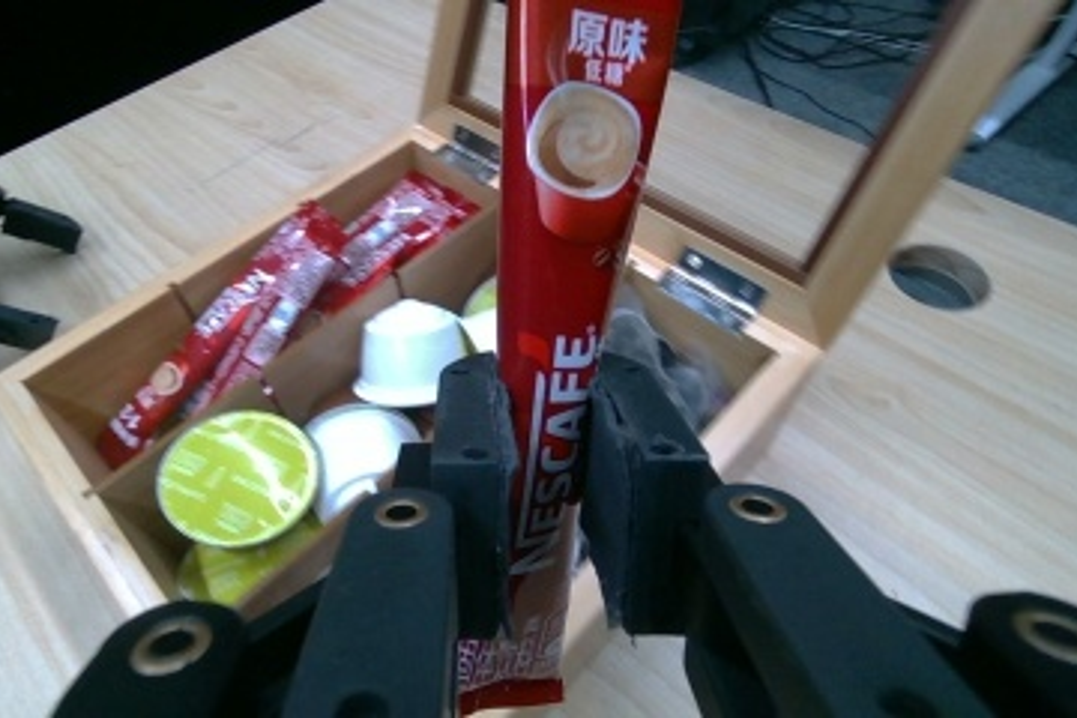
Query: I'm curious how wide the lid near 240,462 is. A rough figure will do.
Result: 5 centimetres
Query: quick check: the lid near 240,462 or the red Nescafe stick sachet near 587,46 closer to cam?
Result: the red Nescafe stick sachet
